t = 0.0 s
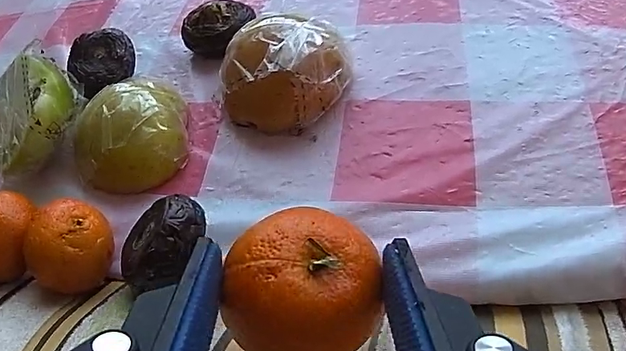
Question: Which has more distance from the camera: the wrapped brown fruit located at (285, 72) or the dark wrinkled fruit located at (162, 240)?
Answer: the wrapped brown fruit

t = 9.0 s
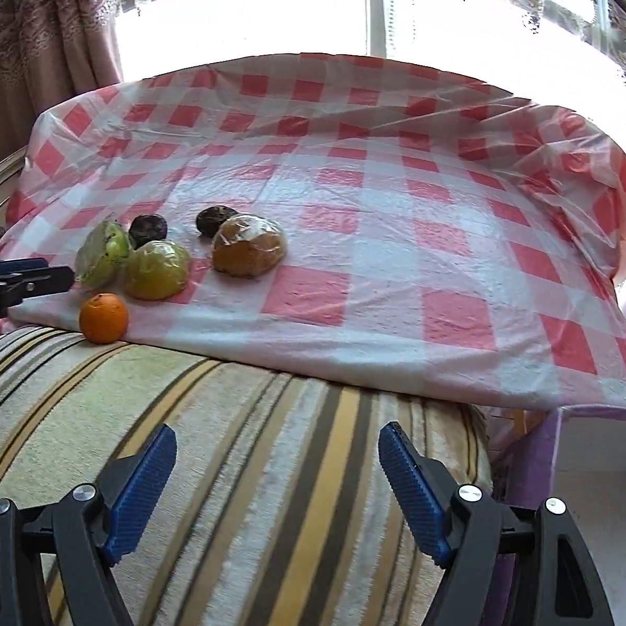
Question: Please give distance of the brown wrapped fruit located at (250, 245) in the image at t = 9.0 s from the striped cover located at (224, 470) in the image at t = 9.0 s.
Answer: 6.5 inches

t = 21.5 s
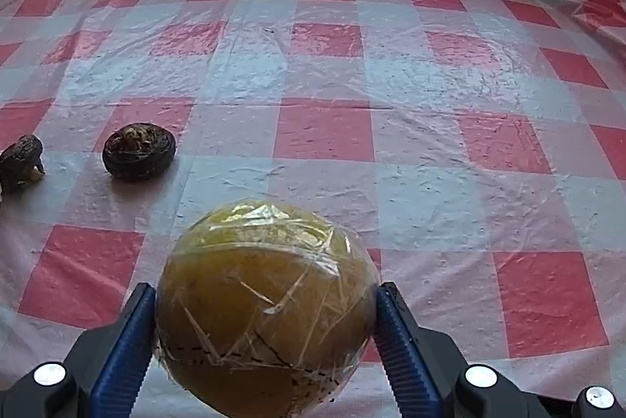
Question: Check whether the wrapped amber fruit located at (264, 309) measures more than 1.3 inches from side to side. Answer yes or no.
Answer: yes

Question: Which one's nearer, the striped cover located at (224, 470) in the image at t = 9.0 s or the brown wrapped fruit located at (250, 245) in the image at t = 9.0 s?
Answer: the striped cover

